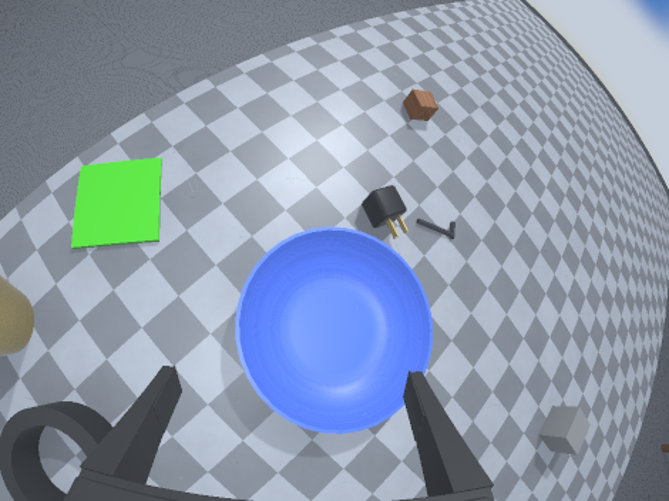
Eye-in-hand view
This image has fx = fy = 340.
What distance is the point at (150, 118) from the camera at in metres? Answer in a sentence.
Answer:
In camera coordinates, the point at (150, 118) has a depth of 0.301 metres.
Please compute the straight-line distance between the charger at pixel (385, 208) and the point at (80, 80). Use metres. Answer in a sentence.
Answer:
The direct distance between the charger at pixel (385, 208) and the point at (80, 80) works out to 1.290 metres.
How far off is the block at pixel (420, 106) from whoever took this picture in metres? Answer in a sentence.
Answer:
The block at pixel (420, 106) has a depth from the camera of 0.387 metres.
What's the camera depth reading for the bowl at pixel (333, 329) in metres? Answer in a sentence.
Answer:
The bowl at pixel (333, 329) lies at roughly 0.291 metres from the camera.
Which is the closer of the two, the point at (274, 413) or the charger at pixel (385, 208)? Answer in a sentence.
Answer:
Between the point at (274, 413) and the charger at pixel (385, 208), the lens is nearest to the point at (274, 413).
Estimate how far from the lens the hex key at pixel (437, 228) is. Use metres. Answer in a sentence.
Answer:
The distance from the camera to the hex key at pixel (437, 228) is 0.361 metres.
